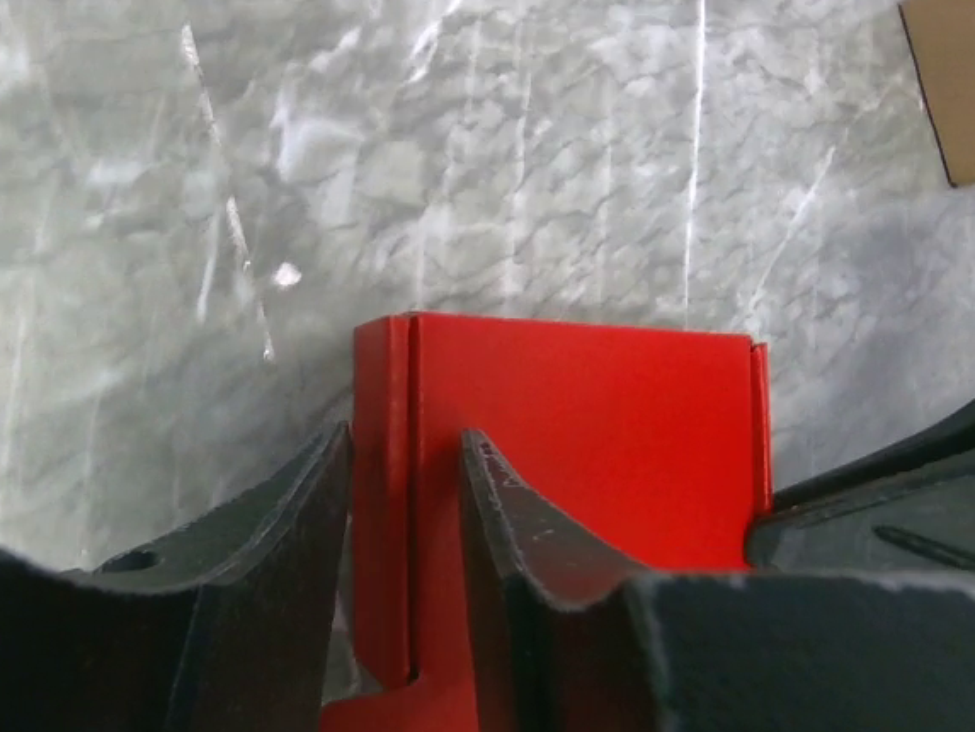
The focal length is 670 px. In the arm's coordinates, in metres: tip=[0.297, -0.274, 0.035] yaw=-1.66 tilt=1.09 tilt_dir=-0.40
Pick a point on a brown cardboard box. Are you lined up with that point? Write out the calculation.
Brown cardboard box: at (938, 17)
Where the gripper would land if it went straight down: (401, 442)
Offset right in the image ~ 0.270 m
Offset up in the image ~ 0.196 m
Image right, in the arm's axes = (cos(yaw), sin(yaw)) = (cos(-1.66), sin(-1.66)) = (-0.089, -0.996)
Image up, in the arm's axes = (-sin(yaw), cos(yaw)) = (0.996, -0.089)
Move = offset right * image right + offset up * image up = 0.270 * (-0.089, -0.996) + 0.196 * (0.996, -0.089) = (0.171, -0.286) m
New position = tip + move = (0.297, -0.274) + (0.171, -0.286) = (0.468, -0.560) m
Length of the move = sqrt(0.171**2 + (-0.286)**2) = 0.333 m
Lined up (within 0.02 m)? 0.333 >= 0.02, so no
